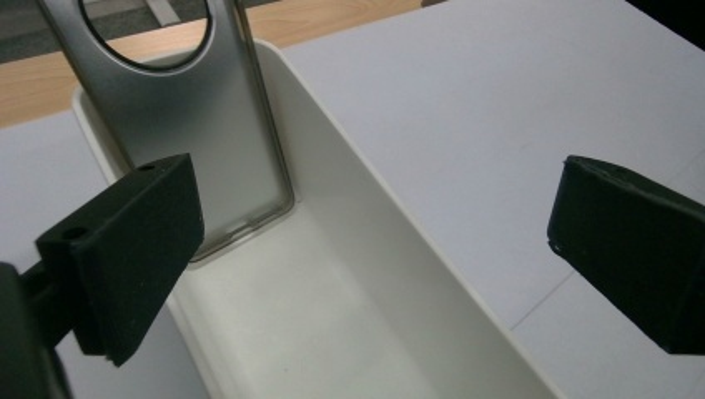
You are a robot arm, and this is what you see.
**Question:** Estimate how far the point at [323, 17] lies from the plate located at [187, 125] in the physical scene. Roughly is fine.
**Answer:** 28 cm.

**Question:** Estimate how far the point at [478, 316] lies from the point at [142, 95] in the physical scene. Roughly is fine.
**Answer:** 18 cm.

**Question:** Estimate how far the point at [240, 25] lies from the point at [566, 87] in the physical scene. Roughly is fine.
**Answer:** 34 cm.

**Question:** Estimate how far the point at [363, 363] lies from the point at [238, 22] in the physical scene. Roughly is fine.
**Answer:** 19 cm.

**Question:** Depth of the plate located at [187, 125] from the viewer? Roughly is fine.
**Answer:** 19 cm.

